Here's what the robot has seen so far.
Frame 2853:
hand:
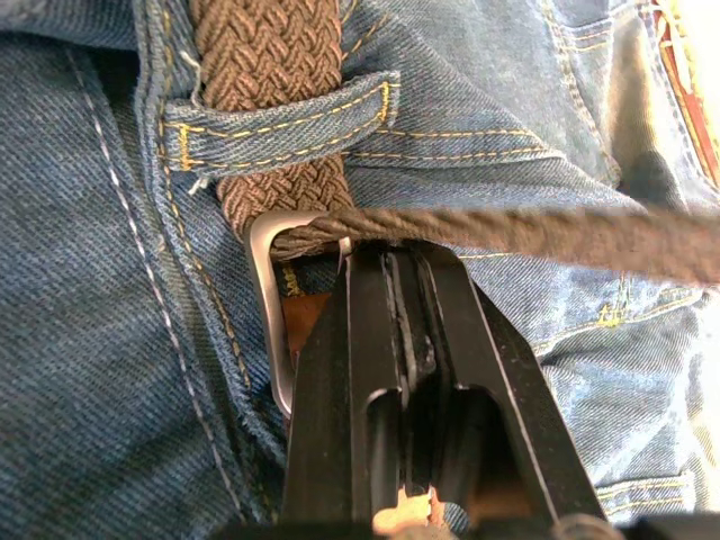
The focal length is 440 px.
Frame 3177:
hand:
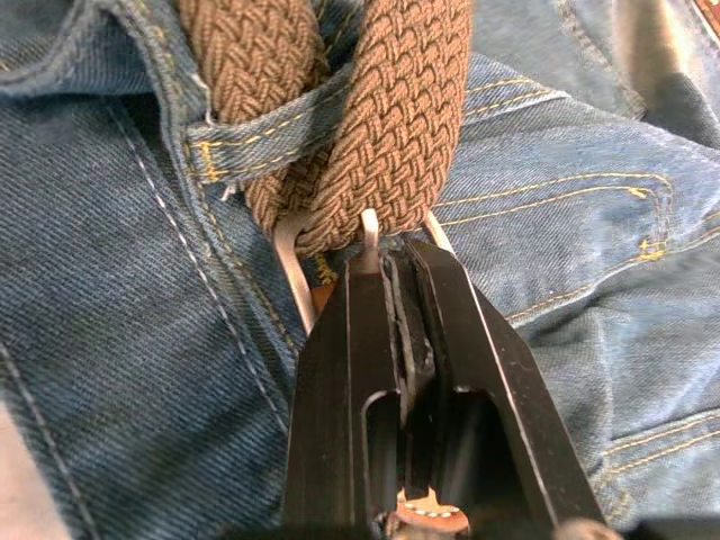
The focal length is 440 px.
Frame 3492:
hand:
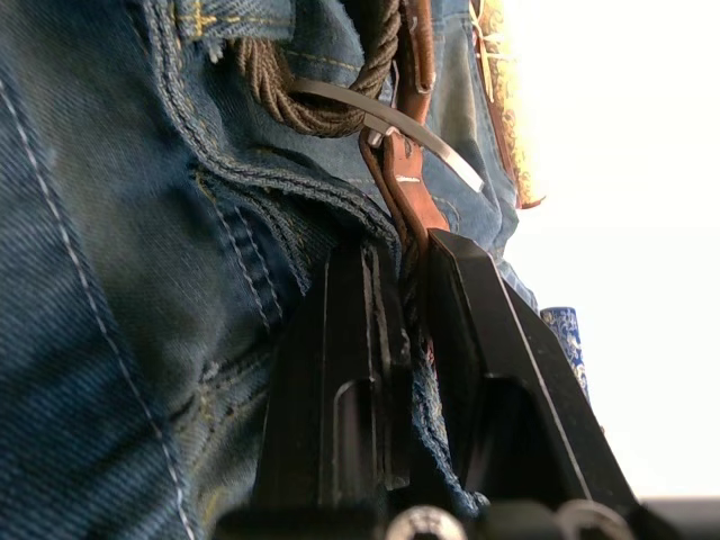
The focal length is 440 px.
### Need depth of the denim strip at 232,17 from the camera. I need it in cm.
7.2 cm

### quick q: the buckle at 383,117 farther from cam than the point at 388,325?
yes

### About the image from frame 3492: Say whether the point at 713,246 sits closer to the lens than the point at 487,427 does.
no

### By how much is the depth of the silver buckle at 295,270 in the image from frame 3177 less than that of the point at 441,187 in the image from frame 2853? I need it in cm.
3.0 cm

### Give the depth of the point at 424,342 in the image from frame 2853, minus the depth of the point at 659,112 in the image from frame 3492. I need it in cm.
-45.2 cm

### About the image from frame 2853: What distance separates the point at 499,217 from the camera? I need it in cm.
7.2 cm

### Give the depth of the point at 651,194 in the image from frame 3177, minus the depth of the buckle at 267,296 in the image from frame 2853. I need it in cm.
7.5 cm

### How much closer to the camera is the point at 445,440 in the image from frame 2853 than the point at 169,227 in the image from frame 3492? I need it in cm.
2.1 cm

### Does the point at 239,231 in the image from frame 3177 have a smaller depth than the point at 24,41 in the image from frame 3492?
no

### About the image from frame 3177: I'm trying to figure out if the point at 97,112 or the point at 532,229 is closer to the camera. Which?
the point at 97,112

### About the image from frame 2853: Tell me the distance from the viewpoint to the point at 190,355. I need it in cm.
8.8 cm

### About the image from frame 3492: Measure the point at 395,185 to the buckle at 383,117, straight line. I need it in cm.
1.4 cm

